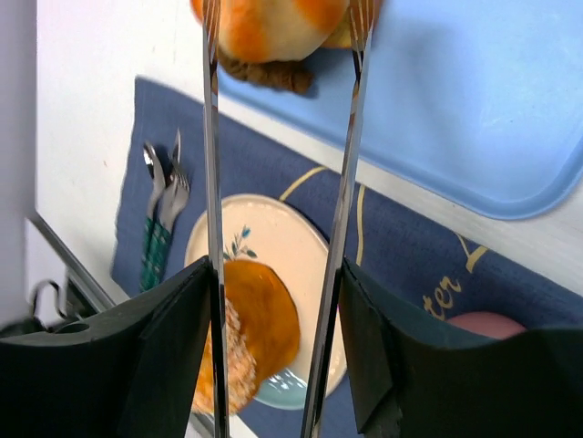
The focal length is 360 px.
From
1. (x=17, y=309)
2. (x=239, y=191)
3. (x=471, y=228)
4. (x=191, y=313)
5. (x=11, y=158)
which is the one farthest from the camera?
(x=17, y=309)

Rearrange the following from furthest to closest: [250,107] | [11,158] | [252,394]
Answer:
[11,158]
[250,107]
[252,394]

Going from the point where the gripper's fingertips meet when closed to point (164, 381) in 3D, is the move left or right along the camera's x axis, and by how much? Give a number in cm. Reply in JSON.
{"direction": "left", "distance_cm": 2.6}

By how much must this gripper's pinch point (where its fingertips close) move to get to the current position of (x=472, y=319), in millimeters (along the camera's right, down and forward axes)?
(115, 41, 64)

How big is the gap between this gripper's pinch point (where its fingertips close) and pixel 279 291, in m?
0.176

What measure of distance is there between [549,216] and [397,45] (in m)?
0.144

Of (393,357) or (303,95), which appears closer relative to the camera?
(393,357)

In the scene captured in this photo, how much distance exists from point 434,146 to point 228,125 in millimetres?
195

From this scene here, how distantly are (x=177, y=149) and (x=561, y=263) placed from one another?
0.358 meters

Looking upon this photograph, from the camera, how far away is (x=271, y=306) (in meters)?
0.308

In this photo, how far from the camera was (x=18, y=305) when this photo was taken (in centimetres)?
83.6

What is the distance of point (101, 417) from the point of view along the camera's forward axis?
0.065 meters

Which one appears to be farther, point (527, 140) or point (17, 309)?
point (17, 309)

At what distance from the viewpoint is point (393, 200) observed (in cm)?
25.6

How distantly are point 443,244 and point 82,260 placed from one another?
599 mm

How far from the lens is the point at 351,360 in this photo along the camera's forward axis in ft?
0.383

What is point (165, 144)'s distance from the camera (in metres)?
0.406

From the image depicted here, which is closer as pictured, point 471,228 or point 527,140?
point 527,140

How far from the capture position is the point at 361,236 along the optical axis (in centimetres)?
27.4

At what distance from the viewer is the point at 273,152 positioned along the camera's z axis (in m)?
0.313

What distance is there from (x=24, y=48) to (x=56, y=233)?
322 millimetres

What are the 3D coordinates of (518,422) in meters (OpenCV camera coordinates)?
(0.024, 0.021, 0.037)

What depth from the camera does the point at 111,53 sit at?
45.4 cm

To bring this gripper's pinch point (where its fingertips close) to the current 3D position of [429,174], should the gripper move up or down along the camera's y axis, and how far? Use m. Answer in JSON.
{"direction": "up", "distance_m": 0.050}

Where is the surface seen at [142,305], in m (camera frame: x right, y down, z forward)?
(-0.039, 0.021, 0.092)

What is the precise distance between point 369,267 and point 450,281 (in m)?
0.060

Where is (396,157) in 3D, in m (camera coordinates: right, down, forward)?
(0.073, -0.047, 0.250)
